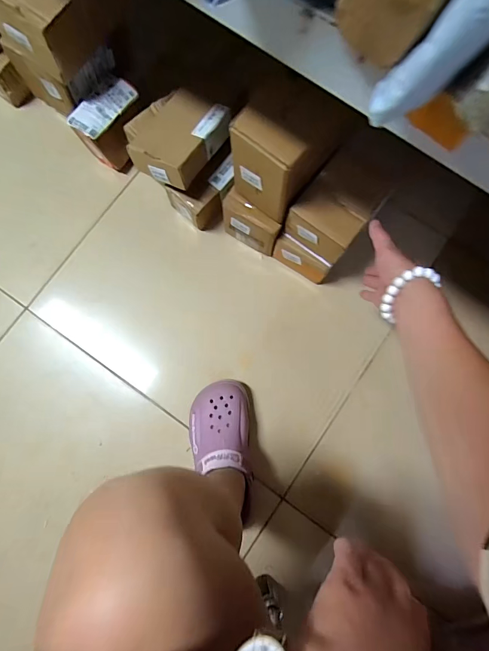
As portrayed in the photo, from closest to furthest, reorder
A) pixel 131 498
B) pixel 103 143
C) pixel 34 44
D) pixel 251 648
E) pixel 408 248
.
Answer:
pixel 251 648 → pixel 131 498 → pixel 34 44 → pixel 103 143 → pixel 408 248

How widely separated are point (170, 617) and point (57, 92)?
861 mm

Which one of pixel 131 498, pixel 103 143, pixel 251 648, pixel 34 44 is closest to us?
pixel 251 648

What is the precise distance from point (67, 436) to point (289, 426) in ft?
1.36

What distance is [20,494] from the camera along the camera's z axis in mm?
642

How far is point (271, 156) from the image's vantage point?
0.45 meters

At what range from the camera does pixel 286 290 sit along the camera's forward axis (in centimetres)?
71.4

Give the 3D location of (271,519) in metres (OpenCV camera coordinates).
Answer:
(0.048, 0.345, 0.637)

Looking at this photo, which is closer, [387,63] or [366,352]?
[387,63]

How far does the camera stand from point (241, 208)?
61.0 centimetres

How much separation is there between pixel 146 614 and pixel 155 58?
0.92 metres

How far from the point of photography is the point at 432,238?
728 millimetres

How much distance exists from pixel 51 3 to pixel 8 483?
0.78 m

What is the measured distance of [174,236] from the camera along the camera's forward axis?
75.3 cm

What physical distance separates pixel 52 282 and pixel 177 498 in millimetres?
600

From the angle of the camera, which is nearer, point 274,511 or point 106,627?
point 106,627

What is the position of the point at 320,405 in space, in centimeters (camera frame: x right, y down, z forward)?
(14.5, 15.4, 68.8)

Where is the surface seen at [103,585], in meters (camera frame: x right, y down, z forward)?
(-0.087, 0.161, 0.222)

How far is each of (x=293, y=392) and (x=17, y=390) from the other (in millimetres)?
519

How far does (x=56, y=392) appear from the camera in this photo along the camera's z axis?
26.41 inches

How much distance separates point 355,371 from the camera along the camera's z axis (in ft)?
2.25

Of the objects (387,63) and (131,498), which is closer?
(387,63)

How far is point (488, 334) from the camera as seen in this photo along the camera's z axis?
2.315 ft
